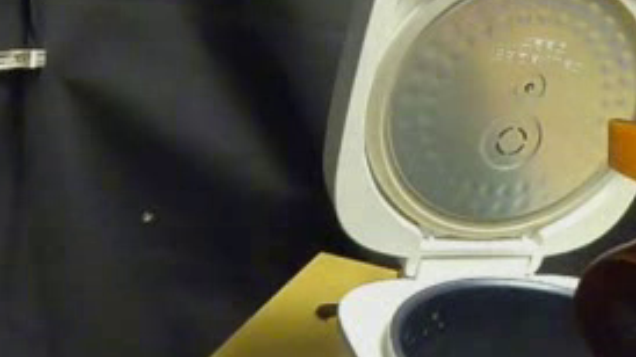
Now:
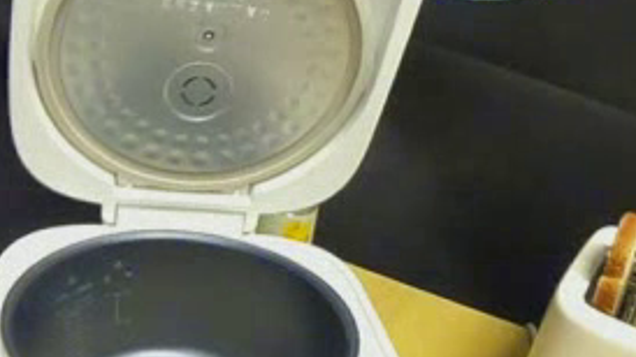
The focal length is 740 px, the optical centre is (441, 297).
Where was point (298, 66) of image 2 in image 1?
[595, 115]
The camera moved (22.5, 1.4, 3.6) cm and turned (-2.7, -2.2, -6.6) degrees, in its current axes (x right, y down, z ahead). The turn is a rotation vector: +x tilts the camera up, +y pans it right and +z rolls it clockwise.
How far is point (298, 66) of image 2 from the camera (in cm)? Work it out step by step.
In image 1: (595, 115)
Lens distortion: too large to triangulate
Depth by eye ~ 42.4 cm
